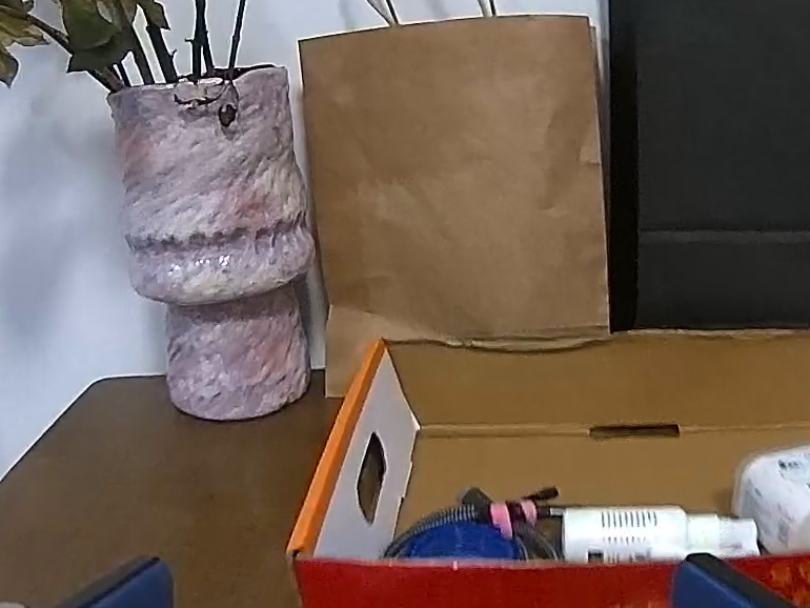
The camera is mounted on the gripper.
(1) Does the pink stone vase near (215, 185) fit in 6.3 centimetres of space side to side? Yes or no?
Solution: No.
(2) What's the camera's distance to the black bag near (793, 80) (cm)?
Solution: 44.2 centimetres.
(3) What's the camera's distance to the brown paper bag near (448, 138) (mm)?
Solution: 523 millimetres.
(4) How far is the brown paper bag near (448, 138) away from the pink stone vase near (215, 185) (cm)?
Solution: 16.1 centimetres.
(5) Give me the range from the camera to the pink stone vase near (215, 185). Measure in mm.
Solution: 482 millimetres.
